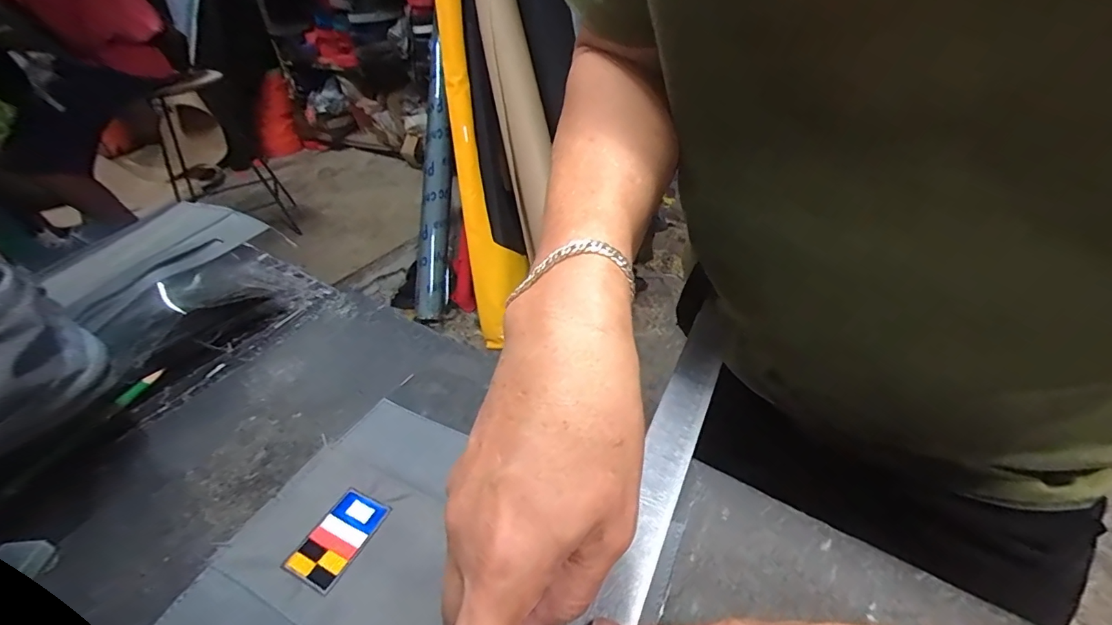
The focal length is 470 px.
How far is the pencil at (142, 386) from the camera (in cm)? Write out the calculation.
Edge pixels: (117, 406), (163, 369)
Physical span across the line of sight ≈ 4.6 cm
Span in pixels = √((163 - 117)² + (406 - 369)²) = 59 px
Depth = focal length · physical span / span in pixels = 470 · 4.6 / 59 = 36.6 cm
